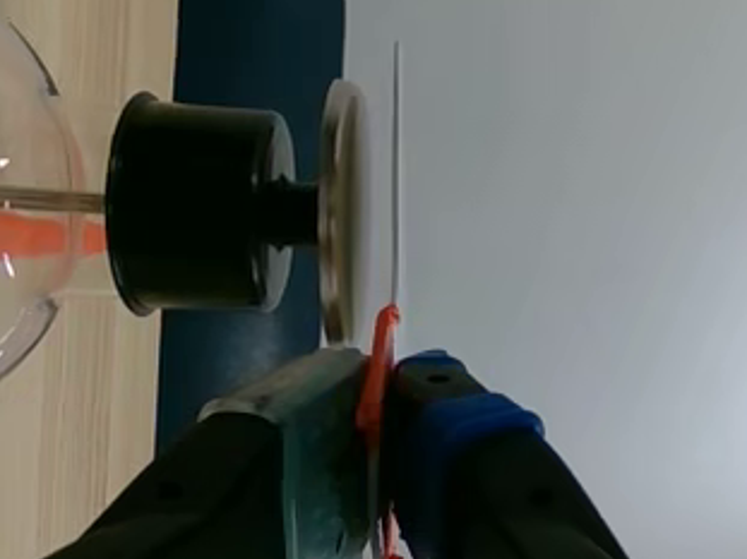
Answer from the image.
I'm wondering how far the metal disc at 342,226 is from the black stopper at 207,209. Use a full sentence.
The black stopper at 207,209 and the metal disc at 342,226 sit about 0.021m from each other.
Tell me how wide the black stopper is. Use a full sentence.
The true width of the black stopper is 0.033m.
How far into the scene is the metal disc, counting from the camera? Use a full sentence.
Judging by eye, the metal disc is 0.151m from the camera.
